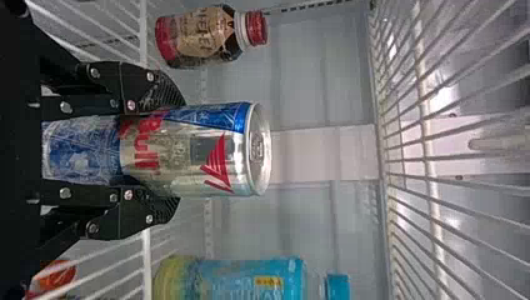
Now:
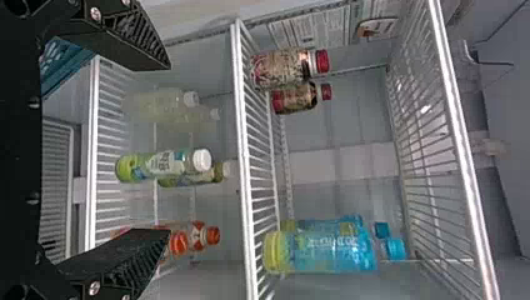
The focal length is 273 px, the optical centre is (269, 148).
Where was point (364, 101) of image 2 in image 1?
[333, 57]
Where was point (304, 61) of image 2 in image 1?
out of view
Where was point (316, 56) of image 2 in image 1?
out of view
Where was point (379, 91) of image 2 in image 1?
[358, 42]
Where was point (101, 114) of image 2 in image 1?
out of view
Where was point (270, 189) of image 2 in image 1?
hidden
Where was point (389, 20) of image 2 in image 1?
out of view
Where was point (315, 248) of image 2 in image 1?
out of view
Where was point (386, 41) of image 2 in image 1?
out of view
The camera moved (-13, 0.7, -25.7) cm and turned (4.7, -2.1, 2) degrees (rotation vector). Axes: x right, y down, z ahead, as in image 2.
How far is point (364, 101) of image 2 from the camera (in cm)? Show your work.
Same point in image 1: (333, 57)
Lens distortion: small
Without the rotation = (333, 57) rotated by (-4.7, 2.1, -2) degrees = (339, 78)
Shift in x = 339 - 364 = -25 px
Pixels from centre = 339 - 269 = 70 px
Depth = (focal length · move right - pixels from centre · move ahead) / shift = (273 · (-13) - 70 · (-25.7)) / (-25) = (-3549 - (-1799)) / (-25) = -1750 / (-25) = 70.0 cm
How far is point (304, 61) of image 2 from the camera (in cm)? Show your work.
Same point in image 1: out of view, so can't triangulate
Depth ≈ 43.0 cm
